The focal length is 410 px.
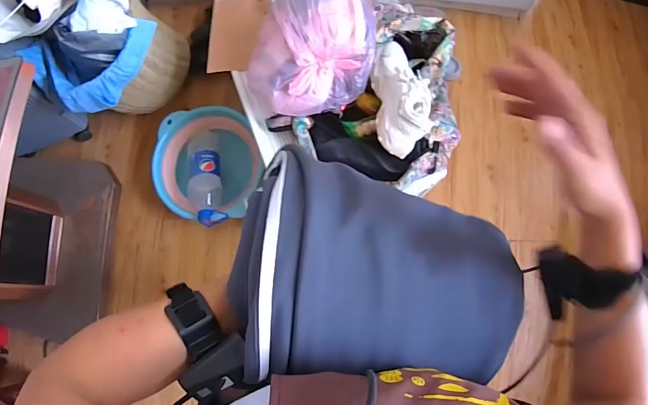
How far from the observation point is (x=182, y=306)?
0.33 metres

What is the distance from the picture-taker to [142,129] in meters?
1.34

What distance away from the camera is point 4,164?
63.5 cm

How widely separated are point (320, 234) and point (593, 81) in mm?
1536

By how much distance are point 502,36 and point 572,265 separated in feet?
4.24

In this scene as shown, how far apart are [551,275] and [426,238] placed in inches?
5.10

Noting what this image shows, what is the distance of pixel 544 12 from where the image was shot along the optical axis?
135.2 centimetres

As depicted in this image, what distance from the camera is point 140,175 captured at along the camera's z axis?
1.29m

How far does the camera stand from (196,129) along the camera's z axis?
4.123 ft

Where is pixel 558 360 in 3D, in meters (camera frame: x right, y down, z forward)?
(0.233, 0.157, 0.338)

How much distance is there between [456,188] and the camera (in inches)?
50.09

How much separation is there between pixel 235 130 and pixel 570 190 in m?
1.19

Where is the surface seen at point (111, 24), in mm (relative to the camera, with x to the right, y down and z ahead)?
(-522, -439, 852)

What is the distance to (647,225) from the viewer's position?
3.913 ft

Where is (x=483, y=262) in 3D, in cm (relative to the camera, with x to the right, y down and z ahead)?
(13.9, 5.3, 33.8)

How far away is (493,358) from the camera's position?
0.32m

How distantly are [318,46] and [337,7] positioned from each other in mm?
96
